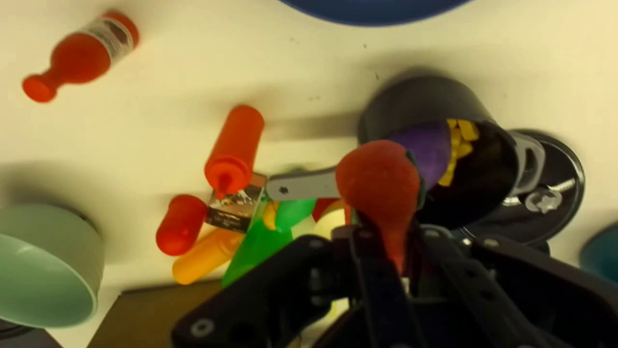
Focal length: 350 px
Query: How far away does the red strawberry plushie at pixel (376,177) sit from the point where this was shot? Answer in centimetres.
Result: 14.2 centimetres
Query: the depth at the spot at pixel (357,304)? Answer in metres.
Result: 0.098 metres
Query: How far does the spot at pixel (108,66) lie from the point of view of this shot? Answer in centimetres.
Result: 25.6 centimetres
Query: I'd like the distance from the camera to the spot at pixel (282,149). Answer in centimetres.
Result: 35.1 centimetres
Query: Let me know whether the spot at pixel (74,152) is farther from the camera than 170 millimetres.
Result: yes
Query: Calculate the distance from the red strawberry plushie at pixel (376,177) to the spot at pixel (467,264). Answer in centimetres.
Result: 5.1 centimetres
